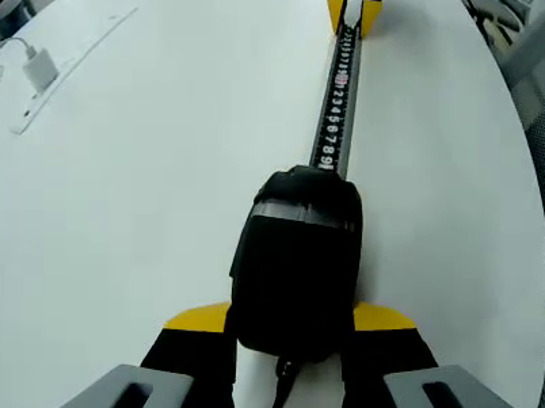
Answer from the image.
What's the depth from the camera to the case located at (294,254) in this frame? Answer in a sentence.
In camera coordinates, the case located at (294,254) has a depth of 95 mm.
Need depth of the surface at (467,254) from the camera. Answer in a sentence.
The depth of the surface at (467,254) is 173 mm.
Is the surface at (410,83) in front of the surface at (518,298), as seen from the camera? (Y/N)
N.
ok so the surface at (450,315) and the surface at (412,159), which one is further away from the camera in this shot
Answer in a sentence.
Ranking the surface at (450,315) and the surface at (412,159) by depth, the farther comes out as the surface at (412,159).
